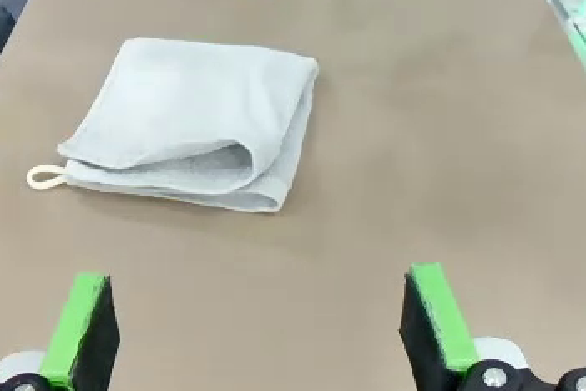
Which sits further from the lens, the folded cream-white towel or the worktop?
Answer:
the folded cream-white towel
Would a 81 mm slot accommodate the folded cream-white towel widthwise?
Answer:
no
